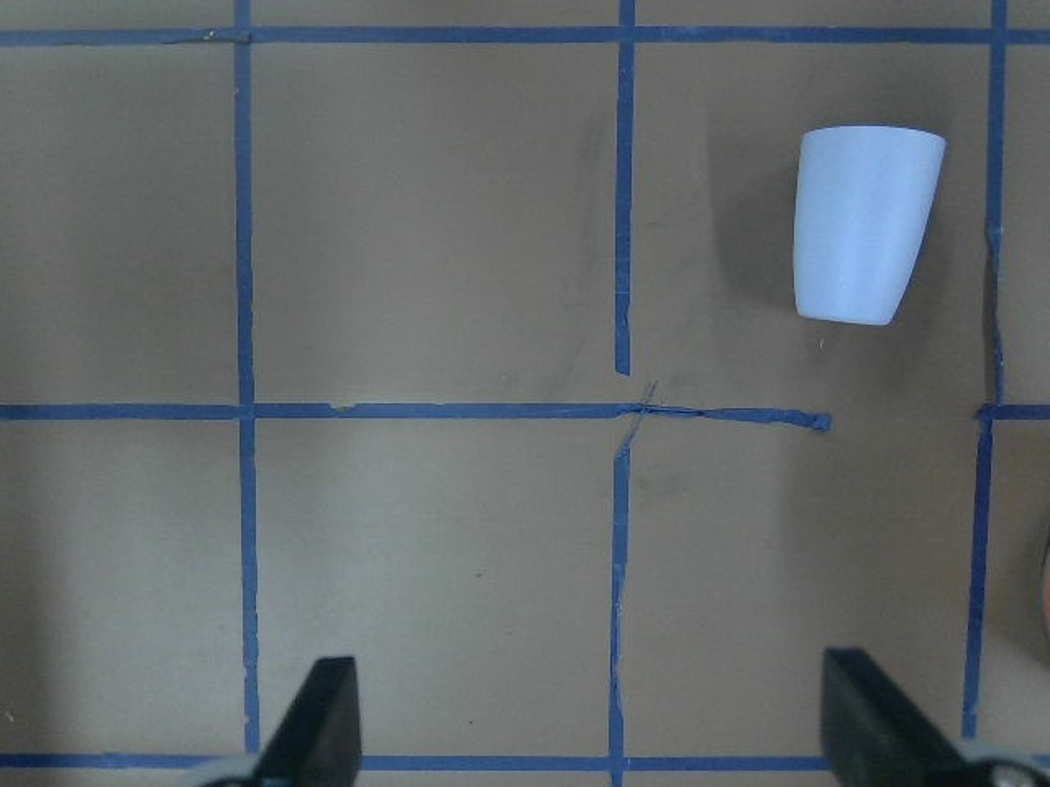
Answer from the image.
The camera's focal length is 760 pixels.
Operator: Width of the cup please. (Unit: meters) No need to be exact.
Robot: 0.07 m
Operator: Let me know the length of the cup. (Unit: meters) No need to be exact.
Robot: 0.11 m
